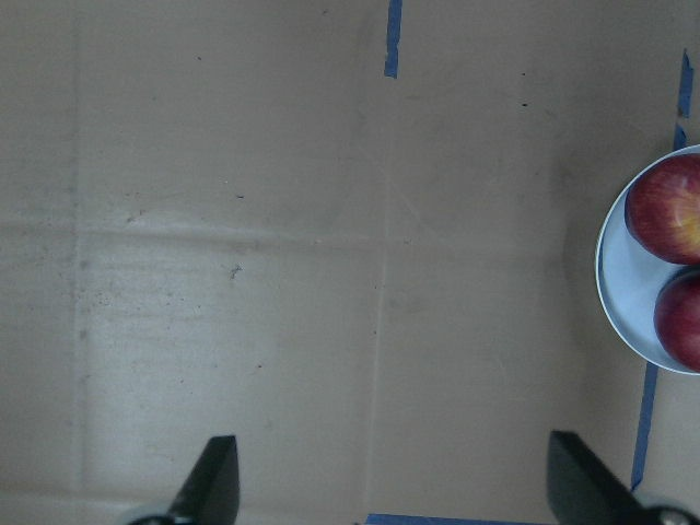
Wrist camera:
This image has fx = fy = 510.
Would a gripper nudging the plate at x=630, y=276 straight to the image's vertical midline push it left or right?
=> Left.
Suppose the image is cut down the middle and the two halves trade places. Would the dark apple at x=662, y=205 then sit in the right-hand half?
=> No.
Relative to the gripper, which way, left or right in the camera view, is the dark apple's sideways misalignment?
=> Right.
